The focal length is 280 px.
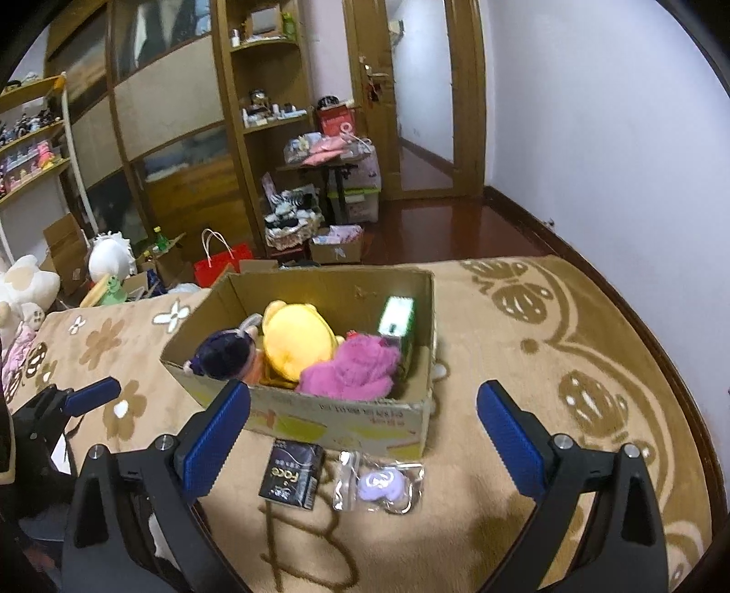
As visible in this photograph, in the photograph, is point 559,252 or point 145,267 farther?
point 559,252

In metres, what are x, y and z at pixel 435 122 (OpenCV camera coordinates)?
(0.498, -1.257, 1.632)

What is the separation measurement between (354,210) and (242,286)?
131.6 centimetres

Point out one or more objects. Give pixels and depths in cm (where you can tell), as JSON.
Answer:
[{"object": "open cardboard box", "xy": [356, 420], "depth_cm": 18.4}, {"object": "red gift bag", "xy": [207, 272], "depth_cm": 87.3}, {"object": "dark-haired doll", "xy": [224, 356], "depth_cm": 18.7}, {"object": "pink plush", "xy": [351, 370], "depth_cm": 22.8}, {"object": "clear bag", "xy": [381, 484]}, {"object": "green carton", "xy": [397, 319], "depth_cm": 26.0}]

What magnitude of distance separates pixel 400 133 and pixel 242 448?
2.00 m

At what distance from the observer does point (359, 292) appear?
294 millimetres

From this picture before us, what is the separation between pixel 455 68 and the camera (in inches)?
51.68

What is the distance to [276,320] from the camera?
0.971 feet

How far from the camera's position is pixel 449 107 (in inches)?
60.89

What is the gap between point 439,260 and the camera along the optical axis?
1339mm

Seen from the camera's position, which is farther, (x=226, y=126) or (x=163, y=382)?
(x=226, y=126)

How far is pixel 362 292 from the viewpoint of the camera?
293 millimetres

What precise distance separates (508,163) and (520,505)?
1.96 metres

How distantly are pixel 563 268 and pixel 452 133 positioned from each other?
1690 millimetres

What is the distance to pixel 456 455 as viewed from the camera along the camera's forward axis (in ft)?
0.73

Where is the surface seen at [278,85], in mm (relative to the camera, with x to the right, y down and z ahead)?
(-446, -1123, 1086)

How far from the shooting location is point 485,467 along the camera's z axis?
0.21 meters

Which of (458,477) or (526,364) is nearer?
(458,477)
